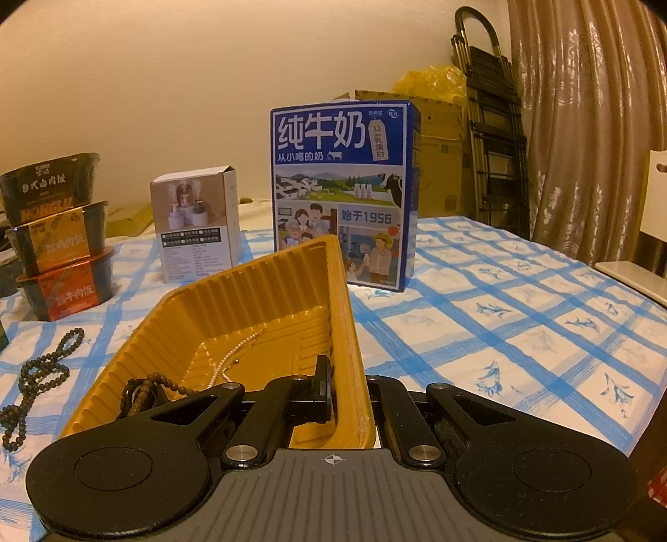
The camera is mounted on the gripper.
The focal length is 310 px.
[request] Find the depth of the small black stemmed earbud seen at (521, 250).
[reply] Not found
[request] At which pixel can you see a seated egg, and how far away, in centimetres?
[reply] Can't see any seated egg
